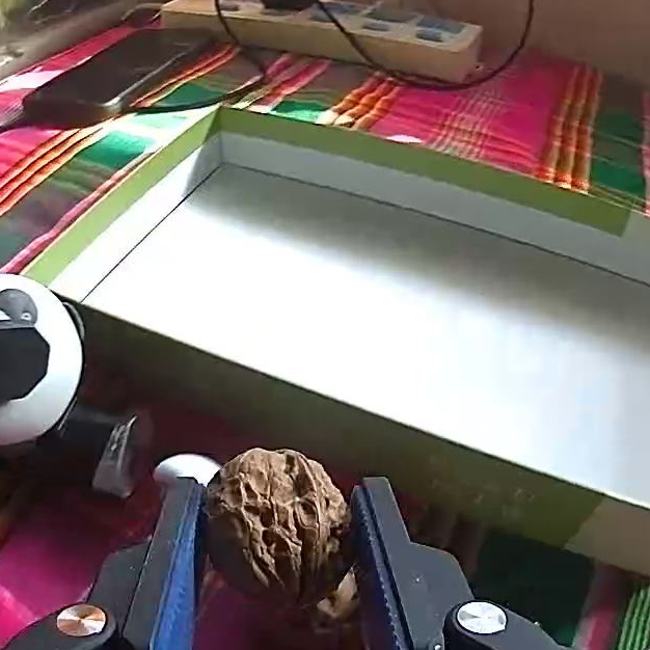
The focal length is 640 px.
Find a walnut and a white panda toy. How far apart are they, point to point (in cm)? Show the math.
Walnut: pixel (278, 523), depth ≈ 10.4 cm
White panda toy: pixel (19, 299), depth ≈ 15.3 cm
Gap across the image ≈ 7.7 cm
Depth gap = 15.3 - 10.4 = 4.9 cm
Total distance = √(gap across the image² + depth gap²) = √(7.7² + 4.9²) = 9.1 cm
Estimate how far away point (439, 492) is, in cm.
18.3
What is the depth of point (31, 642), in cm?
7.2
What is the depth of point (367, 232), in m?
0.283
